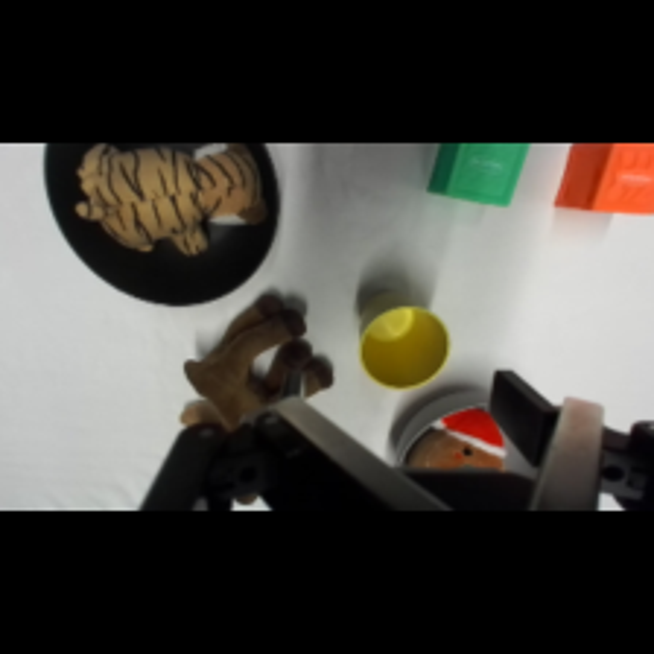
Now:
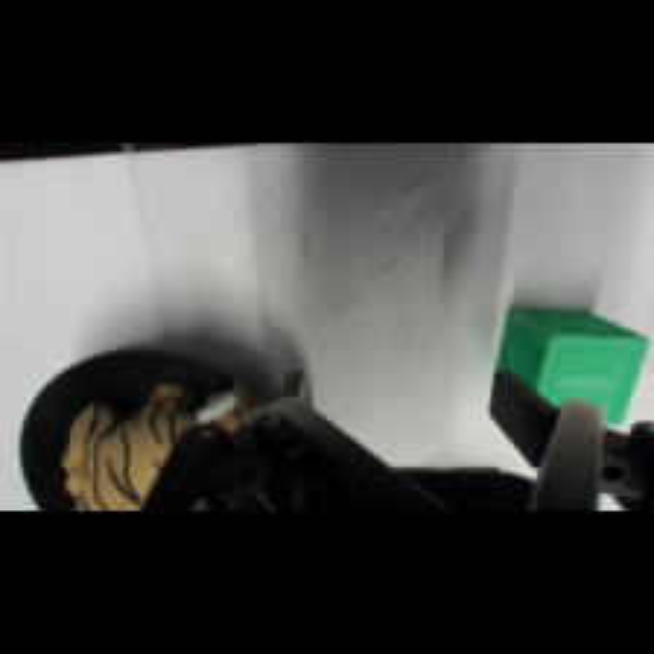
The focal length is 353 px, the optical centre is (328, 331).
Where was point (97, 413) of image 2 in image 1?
[108, 148]
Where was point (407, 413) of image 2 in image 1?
[357, 213]
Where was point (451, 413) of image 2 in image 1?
[391, 218]
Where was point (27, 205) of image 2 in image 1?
out of view
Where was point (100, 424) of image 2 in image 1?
[112, 152]
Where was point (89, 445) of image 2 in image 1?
[103, 160]
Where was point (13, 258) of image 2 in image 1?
out of view
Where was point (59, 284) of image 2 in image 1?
out of view
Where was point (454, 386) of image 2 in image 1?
[396, 194]
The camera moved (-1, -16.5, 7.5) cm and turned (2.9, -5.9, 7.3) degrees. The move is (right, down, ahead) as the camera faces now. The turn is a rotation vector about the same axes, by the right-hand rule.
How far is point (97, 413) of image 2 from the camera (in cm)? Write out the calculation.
Match in image 1: (108, 148)
Lens distortion: small
Without the rotation = (108, 148) rotated by (-2.9, 5.9, -7.3) degrees = (141, 204)
Shift in y = 204 - 413 = -209 px
Pixels from centre = 204 - 331 = -127 px
Depth = (focal length * move down - pixels from centre * move ahead) / shift = (353 * (-16.5) - (-127) * 7.5) / (-209) = (-5824.5 - (-952.5)) / (-209) = -4872 / (-209) = 23.3 cm
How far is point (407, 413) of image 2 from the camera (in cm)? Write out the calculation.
Match in image 1: (357, 213)
Lens distortion: small
Without the rotation = (357, 213) rotated by (-2.9, 5.9, -7.3) degrees = (379, 226)
Shift in y = 226 - 413 = -187 px
Pixels from centre = 226 - 331 = -105 px
Depth = (focal length * move down - pixels from centre * move ahead) / shift = (353 * (-16.5) - (-105) * 7.5) / (-187) = (-5824.5 - (-787.5)) / (-187) = -5037 / (-187) = 26.9 cm
